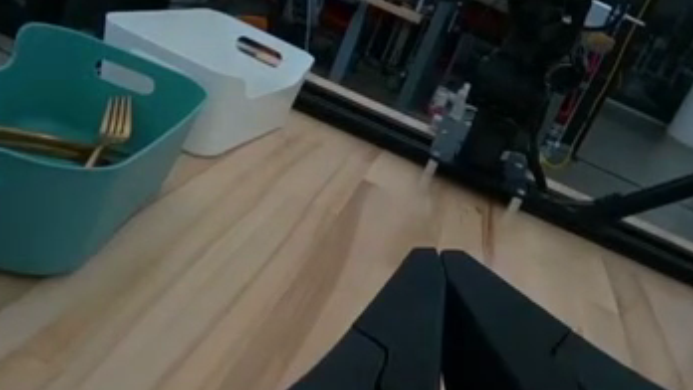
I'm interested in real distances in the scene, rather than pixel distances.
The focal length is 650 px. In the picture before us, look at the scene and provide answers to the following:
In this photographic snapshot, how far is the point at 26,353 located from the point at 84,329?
3.2 centimetres

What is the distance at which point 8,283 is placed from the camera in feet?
1.159

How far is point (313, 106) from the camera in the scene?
781 millimetres

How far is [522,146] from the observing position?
2.465 feet

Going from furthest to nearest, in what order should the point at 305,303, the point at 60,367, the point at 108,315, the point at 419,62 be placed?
the point at 419,62, the point at 305,303, the point at 108,315, the point at 60,367

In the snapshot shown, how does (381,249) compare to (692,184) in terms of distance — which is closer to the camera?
(381,249)

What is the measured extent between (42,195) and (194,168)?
226mm

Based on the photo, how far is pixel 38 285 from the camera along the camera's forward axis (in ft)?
1.184

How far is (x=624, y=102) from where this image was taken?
4.962 m

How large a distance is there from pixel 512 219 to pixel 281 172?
0.893 ft

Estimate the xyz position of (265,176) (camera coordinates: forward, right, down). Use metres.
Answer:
(0.585, -0.071, -0.017)

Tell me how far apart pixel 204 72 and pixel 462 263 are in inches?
18.49

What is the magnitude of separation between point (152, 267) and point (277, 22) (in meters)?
2.552

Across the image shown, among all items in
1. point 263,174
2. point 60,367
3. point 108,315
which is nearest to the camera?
point 60,367

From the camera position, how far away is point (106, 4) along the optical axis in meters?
2.773

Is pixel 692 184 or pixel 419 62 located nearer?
pixel 692 184

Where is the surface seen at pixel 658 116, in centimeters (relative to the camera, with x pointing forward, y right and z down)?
(500.5, 251.1, -63.3)

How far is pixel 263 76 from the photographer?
0.714 m

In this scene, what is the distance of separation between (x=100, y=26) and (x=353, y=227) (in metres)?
2.613

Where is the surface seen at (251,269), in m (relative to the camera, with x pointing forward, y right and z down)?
(0.447, -0.064, 0.051)

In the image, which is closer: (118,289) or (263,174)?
(118,289)

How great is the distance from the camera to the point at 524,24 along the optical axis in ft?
2.004

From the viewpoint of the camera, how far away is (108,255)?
0.406 meters
